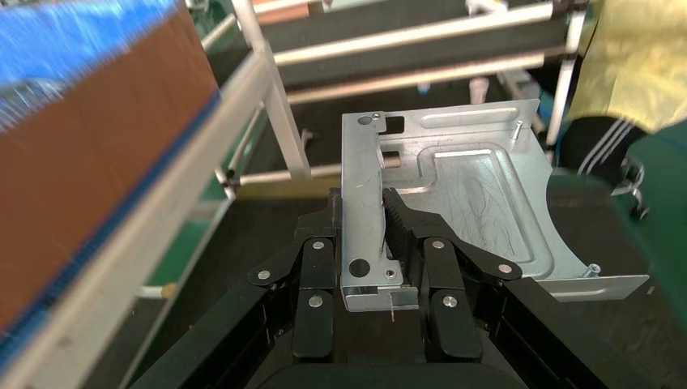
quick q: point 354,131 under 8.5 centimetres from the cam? no
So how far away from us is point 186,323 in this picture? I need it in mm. 403 millimetres
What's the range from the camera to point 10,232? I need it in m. 0.162 metres
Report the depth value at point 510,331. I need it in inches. 3.9 inches
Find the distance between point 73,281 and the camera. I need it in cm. 20.2 centimetres
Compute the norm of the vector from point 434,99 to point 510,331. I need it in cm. 143.5 centimetres
